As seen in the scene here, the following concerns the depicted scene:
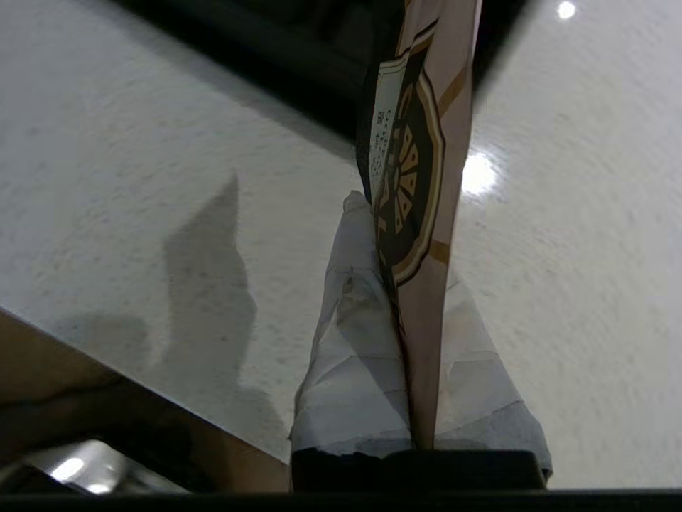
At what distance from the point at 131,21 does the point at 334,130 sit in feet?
0.43

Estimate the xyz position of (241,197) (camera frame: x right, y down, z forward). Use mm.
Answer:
(-58, -34, 269)

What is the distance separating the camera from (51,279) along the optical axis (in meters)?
0.26

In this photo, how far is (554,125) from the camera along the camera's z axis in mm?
279

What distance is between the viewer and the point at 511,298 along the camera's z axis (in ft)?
0.91

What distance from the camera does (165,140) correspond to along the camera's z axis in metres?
0.27

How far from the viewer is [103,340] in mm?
265

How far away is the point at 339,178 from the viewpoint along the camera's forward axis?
272 mm

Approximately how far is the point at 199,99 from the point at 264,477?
22.6 cm

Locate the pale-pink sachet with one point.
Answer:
(417, 142)

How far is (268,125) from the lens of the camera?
0.27m

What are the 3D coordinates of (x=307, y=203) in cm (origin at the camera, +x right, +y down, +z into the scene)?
(-1.9, -3.1, 27.1)

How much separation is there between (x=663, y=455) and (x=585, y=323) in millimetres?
100

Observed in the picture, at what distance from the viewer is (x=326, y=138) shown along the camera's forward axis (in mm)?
271

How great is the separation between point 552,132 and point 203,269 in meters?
0.23
